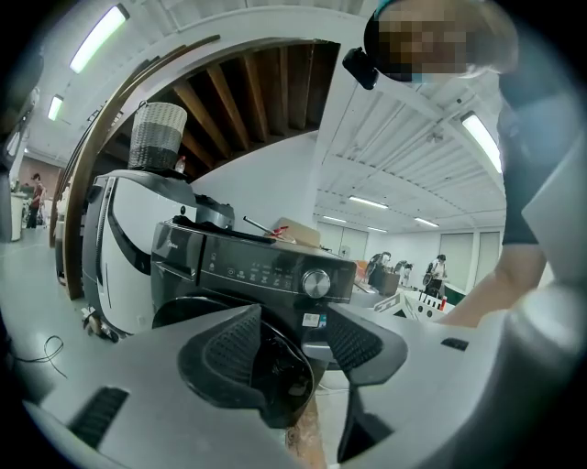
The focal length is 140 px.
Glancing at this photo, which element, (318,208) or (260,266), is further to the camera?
(318,208)

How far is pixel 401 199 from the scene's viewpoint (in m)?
3.361

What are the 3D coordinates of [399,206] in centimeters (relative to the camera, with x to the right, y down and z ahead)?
(347.1, -98.0, 382.9)

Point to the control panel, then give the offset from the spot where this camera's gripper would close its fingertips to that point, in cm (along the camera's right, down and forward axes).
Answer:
[257, 269], offset (-9.0, 2.3, 19.5)

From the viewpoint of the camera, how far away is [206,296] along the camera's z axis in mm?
300

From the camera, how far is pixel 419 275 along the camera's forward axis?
428.3 centimetres

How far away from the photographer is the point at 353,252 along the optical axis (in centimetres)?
574.3

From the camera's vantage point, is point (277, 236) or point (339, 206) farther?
point (339, 206)

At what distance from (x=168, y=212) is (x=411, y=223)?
6.600m

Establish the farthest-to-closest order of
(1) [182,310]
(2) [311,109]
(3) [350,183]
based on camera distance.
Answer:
(3) [350,183] → (2) [311,109] → (1) [182,310]

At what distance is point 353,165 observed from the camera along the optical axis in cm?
253.0

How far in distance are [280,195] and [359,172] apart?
2108 mm

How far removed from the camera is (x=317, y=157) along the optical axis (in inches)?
77.73

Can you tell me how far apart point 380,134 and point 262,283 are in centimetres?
245.1

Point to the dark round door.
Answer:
(280, 385)

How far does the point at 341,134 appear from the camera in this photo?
1.802 m

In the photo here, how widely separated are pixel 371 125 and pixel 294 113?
1.059m

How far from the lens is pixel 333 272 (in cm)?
31.6

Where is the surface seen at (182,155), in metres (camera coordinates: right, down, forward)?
(-1.322, -0.977, 1.256)
